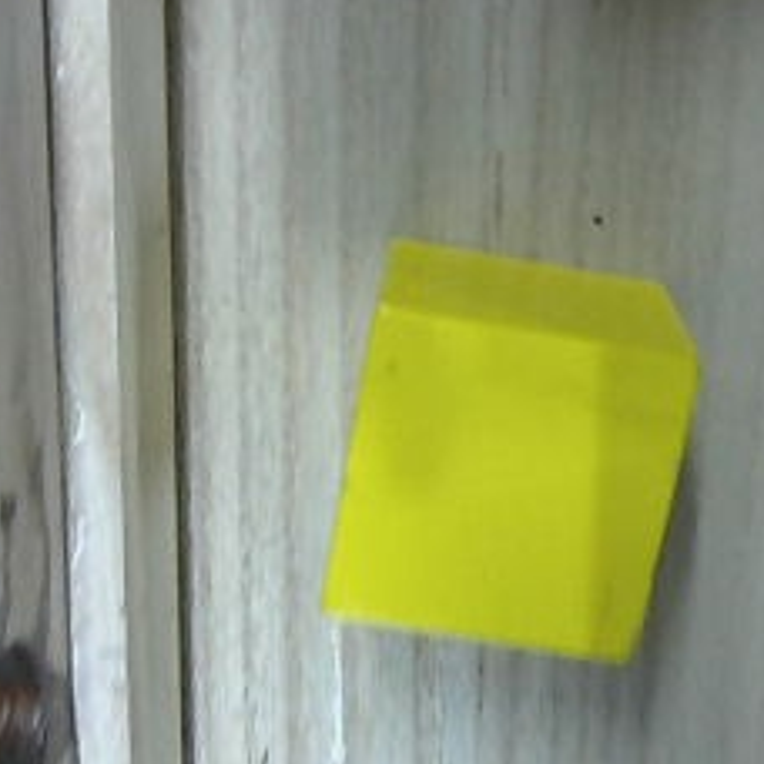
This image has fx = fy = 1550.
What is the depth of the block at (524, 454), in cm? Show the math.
True size ≈ 4.8 cm
Endpoints: (355, 426), (676, 479)
Apparent size = √((676 − 355)² + (479 − 426)²) = 325 px
Depth = focal length × true size ÷ apparent size = 1550 × 4.8 ÷ 325 = 22.9 cm
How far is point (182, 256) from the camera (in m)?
0.266
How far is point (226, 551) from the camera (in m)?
0.280
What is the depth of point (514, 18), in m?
0.262
